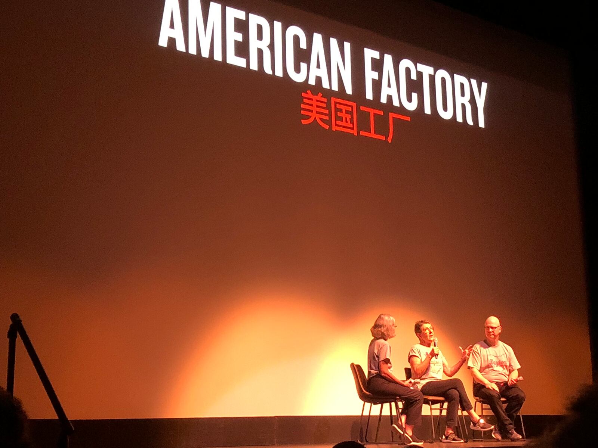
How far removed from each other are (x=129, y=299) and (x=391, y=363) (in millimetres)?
2092

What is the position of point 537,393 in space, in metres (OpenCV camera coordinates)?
(2.33, 1.66, 7.05)

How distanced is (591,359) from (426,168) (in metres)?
2.88

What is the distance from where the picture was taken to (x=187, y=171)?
209 inches

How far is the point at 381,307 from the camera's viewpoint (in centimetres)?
614

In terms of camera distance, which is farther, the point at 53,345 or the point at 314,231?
the point at 314,231

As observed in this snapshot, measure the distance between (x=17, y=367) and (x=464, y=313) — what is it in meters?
3.90

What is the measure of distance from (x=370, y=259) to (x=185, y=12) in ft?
8.19

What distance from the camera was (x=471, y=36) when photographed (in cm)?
734

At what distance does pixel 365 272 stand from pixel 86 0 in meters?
3.02

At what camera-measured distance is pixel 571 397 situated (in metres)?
0.68

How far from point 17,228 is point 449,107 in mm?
4108

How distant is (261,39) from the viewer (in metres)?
5.79

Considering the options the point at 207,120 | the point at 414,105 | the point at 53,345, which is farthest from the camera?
the point at 414,105

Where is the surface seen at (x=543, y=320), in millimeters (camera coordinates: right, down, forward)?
(2452, 971, 7223)

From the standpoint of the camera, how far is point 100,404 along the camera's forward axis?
4750mm

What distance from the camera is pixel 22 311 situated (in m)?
4.54

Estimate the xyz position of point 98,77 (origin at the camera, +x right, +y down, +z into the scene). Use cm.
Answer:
(-140, -103, 503)

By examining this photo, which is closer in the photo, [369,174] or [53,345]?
[53,345]

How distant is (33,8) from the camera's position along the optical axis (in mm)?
4832

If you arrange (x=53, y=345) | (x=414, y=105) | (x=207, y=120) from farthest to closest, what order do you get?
(x=414, y=105)
(x=207, y=120)
(x=53, y=345)

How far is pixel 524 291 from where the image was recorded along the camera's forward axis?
710cm
